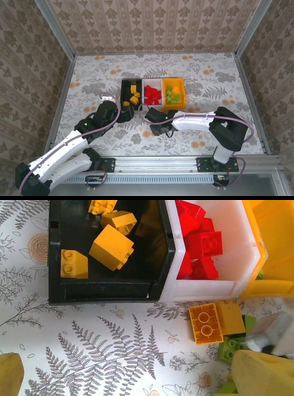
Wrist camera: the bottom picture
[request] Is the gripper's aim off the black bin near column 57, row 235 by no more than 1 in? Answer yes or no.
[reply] No.
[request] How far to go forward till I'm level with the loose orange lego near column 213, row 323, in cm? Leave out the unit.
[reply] 14
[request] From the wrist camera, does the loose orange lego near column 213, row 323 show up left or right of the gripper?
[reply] right
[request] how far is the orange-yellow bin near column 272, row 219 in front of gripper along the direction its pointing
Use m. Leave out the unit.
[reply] 0.29
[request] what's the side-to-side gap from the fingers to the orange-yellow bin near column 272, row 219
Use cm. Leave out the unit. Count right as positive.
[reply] 25
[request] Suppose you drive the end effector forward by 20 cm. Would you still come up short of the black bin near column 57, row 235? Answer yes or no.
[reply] No.
